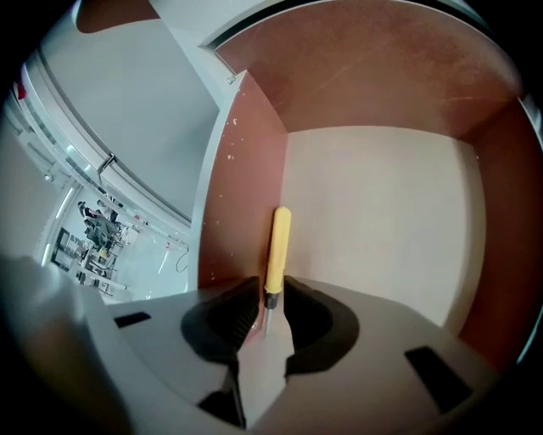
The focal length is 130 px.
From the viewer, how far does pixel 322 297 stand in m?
0.07

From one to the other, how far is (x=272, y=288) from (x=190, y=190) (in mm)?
466

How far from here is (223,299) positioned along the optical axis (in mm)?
65

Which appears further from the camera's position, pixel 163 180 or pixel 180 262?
pixel 180 262

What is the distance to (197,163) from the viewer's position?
0.43 metres

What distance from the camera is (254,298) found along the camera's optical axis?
0.319 ft

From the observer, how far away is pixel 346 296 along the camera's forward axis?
6.9 centimetres

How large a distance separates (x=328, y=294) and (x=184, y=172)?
512 millimetres

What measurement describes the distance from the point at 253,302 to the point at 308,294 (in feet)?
0.16

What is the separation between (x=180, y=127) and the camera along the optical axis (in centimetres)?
32.2

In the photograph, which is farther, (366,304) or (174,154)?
(174,154)

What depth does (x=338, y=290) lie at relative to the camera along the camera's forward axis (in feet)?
0.25

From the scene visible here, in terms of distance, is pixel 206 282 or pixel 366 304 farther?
pixel 206 282

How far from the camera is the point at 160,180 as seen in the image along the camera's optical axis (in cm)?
32.3

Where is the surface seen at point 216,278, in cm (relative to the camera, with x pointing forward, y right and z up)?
(8.1, -3.9, -4.4)

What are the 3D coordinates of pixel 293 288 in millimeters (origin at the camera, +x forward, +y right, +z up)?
(97, 18, -60)

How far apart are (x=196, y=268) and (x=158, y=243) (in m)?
1.23
